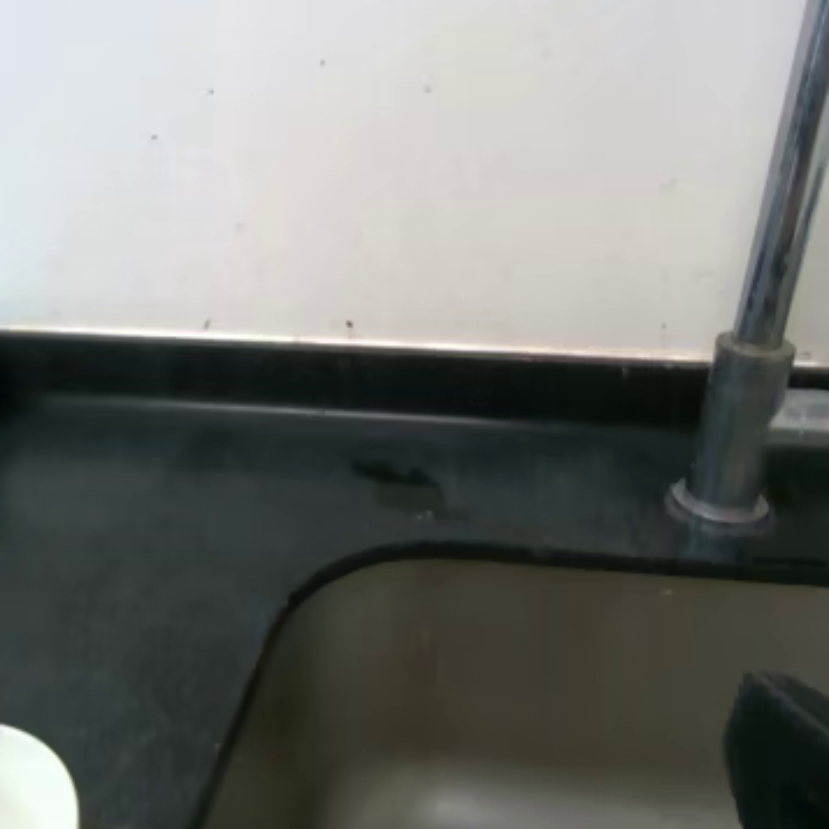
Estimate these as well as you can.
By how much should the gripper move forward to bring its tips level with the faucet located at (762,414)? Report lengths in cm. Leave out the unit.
27
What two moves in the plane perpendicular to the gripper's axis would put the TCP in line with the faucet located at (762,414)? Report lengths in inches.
right 8, down 4
